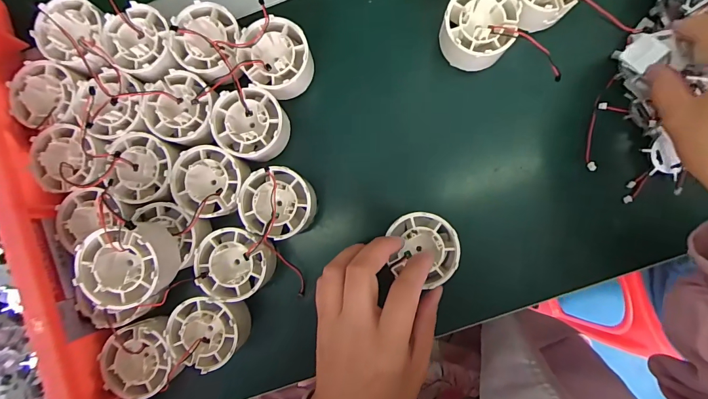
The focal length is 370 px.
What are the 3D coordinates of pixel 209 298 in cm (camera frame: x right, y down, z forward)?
(-10.3, 7.1, 26.3)

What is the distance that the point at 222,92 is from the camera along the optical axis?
0.879 ft

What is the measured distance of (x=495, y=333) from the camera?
37.7 cm

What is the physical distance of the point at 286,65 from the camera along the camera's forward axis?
27.0 cm

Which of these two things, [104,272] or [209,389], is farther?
[209,389]

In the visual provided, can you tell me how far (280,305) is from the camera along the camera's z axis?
31.0cm

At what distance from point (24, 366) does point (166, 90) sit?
24.5 centimetres

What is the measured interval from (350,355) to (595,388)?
208 mm

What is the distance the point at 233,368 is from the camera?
307 millimetres

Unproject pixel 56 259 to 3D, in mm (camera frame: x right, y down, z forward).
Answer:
(-218, 44, 272)

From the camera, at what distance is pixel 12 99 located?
282mm

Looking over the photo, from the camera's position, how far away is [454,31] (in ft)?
0.862

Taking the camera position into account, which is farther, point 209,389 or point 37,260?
point 209,389

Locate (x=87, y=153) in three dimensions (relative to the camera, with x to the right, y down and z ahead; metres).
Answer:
(-0.195, -0.034, 0.272)

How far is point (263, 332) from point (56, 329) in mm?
138

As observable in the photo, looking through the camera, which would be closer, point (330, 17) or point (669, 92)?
point (669, 92)

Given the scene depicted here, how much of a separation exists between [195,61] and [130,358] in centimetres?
22.7

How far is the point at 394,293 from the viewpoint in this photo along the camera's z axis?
22.2 cm

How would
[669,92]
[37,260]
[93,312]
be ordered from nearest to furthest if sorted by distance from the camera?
[669,92], [37,260], [93,312]

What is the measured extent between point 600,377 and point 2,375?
480mm

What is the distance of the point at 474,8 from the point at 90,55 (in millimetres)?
290

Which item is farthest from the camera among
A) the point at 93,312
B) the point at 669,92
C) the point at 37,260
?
the point at 93,312

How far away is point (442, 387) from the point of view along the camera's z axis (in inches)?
14.19
